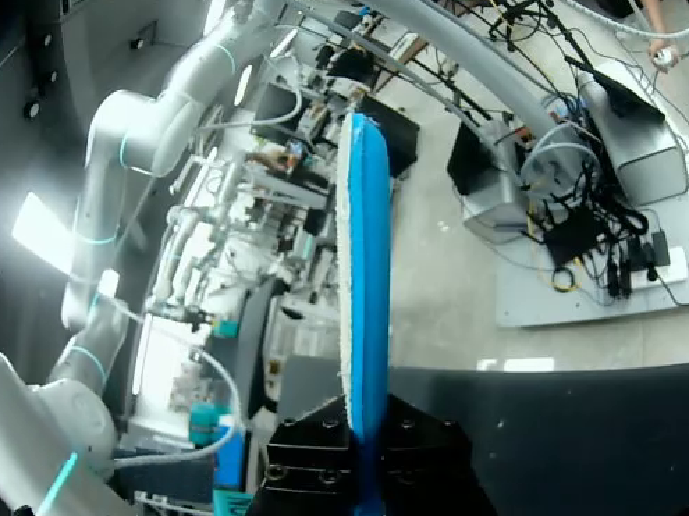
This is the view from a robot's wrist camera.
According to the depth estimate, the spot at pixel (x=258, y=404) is 124 centimeters from the camera.
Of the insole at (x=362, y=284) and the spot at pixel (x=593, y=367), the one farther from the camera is the spot at pixel (x=593, y=367).
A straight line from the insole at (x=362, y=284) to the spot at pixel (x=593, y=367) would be 94 centimeters long.
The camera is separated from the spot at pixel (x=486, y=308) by 109 centimeters.
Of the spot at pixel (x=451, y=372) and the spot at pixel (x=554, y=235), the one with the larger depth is the spot at pixel (x=554, y=235).
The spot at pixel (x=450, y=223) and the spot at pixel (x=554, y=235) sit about 74 centimeters from each other.
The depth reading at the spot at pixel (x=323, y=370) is 54 centimeters.
